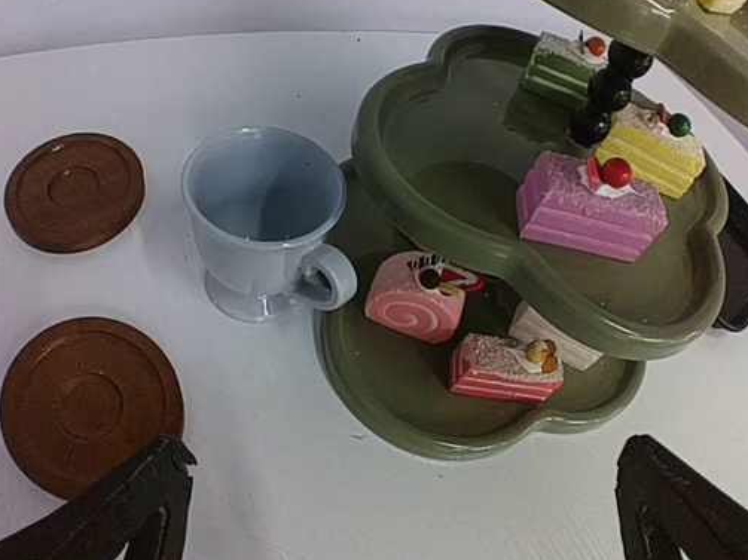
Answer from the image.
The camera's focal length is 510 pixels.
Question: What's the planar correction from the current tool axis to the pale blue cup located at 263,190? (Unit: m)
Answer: left by 0.087 m, down by 0.030 m

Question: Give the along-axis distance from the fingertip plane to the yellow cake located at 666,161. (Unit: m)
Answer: approx. 0.190 m

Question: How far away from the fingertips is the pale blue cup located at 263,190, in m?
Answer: approx. 0.234 m

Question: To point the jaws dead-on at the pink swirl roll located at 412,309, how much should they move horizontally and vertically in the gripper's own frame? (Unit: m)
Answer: right by 0.004 m, down by 0.101 m

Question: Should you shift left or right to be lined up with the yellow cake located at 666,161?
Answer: right

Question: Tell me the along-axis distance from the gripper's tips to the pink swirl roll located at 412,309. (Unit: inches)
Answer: approx. 7.6 in

